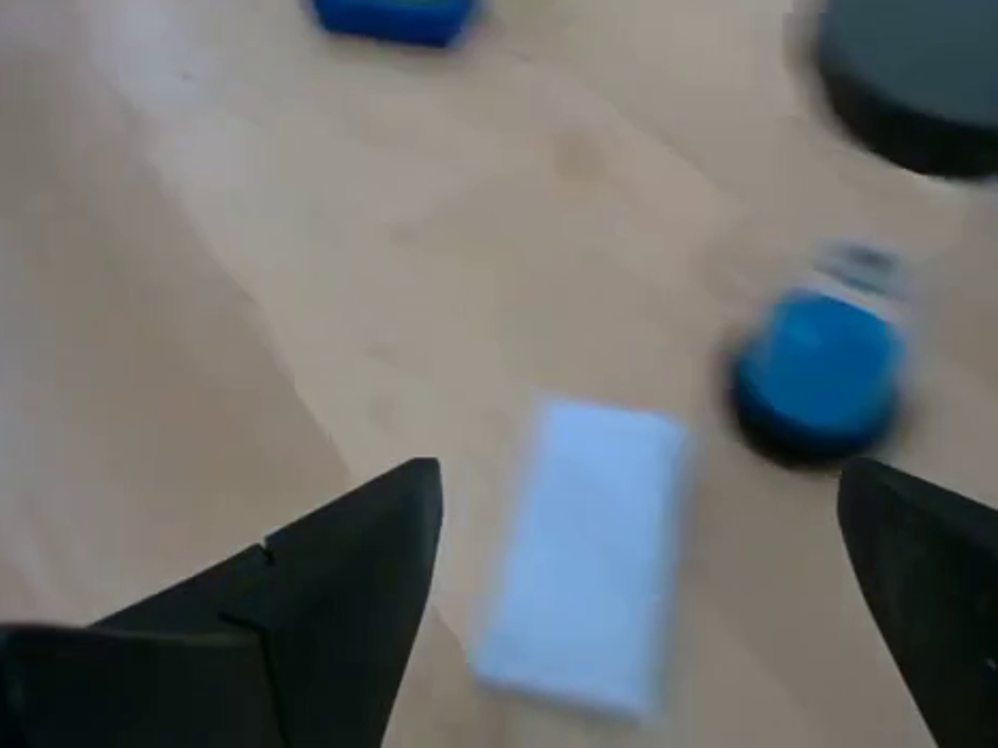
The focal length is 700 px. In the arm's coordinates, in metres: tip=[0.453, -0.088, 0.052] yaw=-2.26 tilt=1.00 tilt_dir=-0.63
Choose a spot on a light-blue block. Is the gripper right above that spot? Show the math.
Light-blue block: pixel (571, 648)
Spot straight below the gripper: (643, 567)
Error right in the image ≈ -0.014 m
Error up in the image ≈ -0.016 m
Image right, in the arm's axes = (cos(yaw), sin(yaw)) = (cos(-2.26), sin(-2.26)) = (-0.636, -0.772)
Image up, in the arm's axes = (-sin(yaw), cos(yaw)) = (0.772, -0.636)
Move = error right * image right + error up * image up = -0.014 * (-0.636, -0.772) + (-0.016) * (0.772, -0.636) = (-0.003, 0.021) m
Target = tip + move = (0.453, -0.088) + (-0.003, 0.021) = (0.450, -0.067) m
Length of the move = sqrt((-0.003)^2 + 0.021^2) = 0.021 m
Lined up (within 0.02 m)? 0.021 >= 0.02, so no
